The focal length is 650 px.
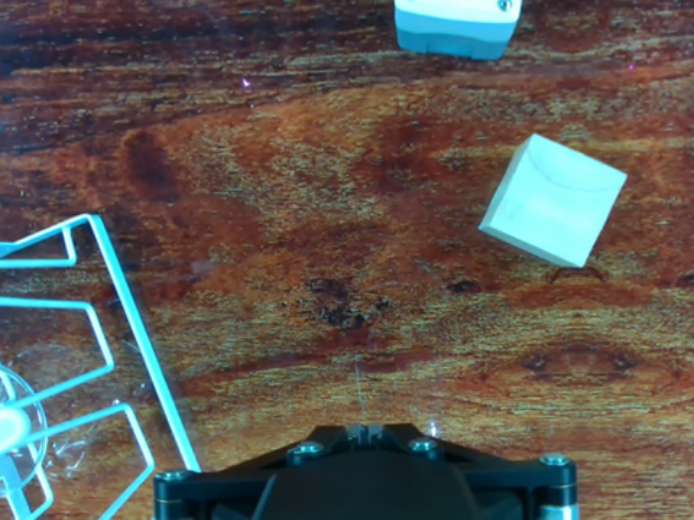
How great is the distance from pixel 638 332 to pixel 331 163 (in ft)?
0.77

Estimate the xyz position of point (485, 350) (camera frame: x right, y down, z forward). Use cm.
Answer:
(9.4, 6.1, 43.9)

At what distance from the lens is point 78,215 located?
0.46 meters

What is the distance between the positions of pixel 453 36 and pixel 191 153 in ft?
0.63

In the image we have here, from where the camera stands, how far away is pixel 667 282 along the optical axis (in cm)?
42.6

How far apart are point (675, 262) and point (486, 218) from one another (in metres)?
0.13

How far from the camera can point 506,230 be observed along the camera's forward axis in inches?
14.84

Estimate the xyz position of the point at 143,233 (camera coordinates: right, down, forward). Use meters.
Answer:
(-0.142, -0.019, 0.463)

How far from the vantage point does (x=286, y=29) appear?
451 mm

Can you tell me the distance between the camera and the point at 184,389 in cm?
46.1

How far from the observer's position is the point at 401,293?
0.45 metres

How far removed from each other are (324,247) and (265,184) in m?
0.06

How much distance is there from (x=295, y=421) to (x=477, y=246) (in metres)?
0.17

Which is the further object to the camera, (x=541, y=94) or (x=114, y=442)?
(x=114, y=442)

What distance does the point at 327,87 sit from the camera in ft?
1.47

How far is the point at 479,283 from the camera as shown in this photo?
0.44 meters

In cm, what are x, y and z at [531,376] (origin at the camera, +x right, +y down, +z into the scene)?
(12.4, 7.9, 43.6)

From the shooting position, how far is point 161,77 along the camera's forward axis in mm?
460

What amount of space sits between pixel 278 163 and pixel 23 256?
0.631 ft

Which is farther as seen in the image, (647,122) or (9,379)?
(9,379)

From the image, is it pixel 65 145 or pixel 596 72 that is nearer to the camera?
pixel 596 72
